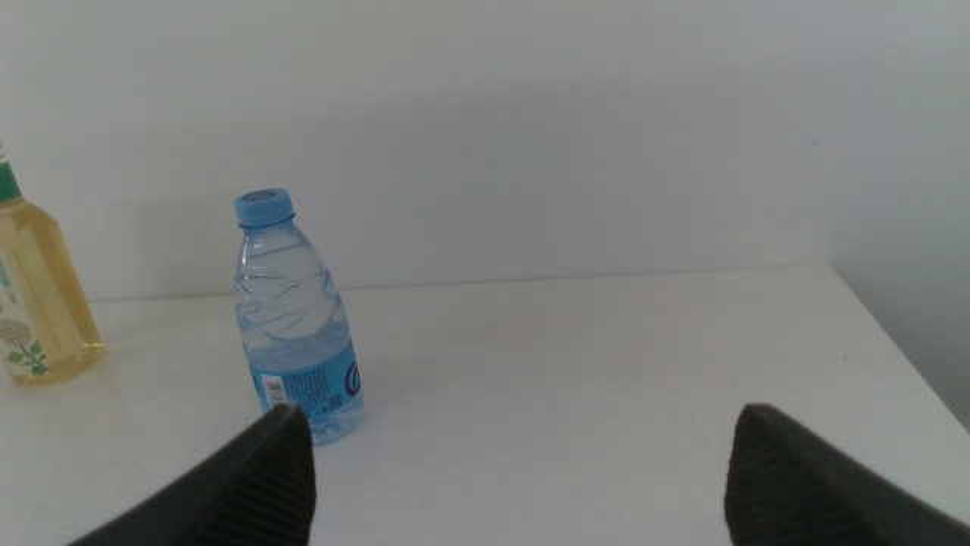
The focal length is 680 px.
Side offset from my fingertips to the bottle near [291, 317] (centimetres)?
left by 12.2 centimetres
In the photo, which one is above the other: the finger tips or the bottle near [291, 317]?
the bottle near [291, 317]
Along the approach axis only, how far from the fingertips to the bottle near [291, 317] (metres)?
around 0.272 metres
